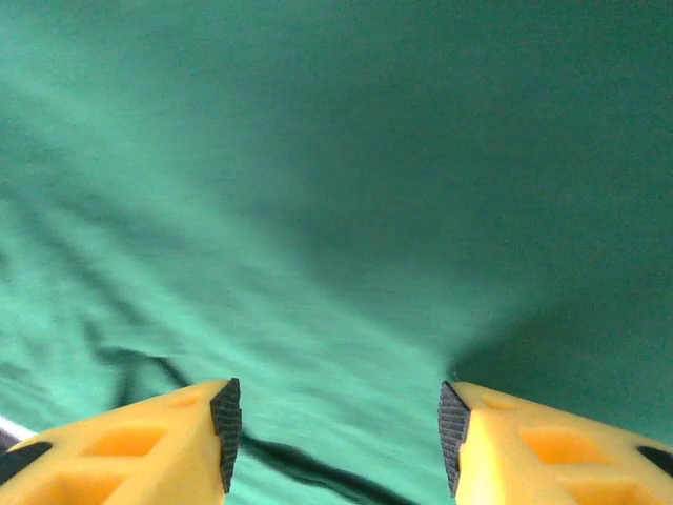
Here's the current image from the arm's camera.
Quick one: depth of the point at (x=335, y=157)? In centimetres, please. ~8.7 centimeters
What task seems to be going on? Handling a piece of cloth
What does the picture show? A close view of green fabric with some folds, with two yellow gripper fingers with dark textured tips at the bottom edge.
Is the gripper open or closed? The gripper is open.
Report the depth value at the green cloth seen at (x=315, y=157). In centimetres, please. ~8.9 centimeters
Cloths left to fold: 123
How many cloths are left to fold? 123 cloths
